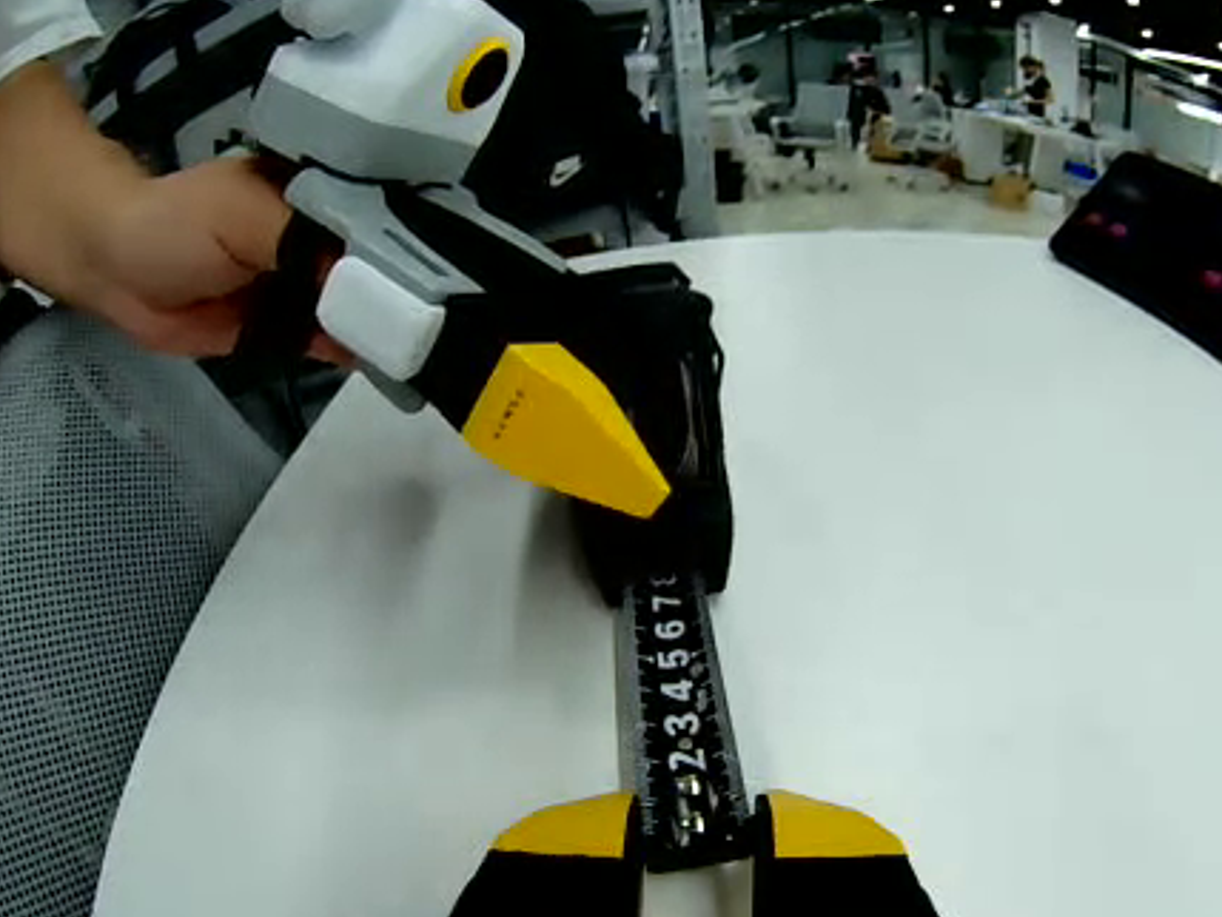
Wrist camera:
The range from the camera to the tape measure is 5.7 inches.
Measured across, the tape measure comes to 0.9 inches.
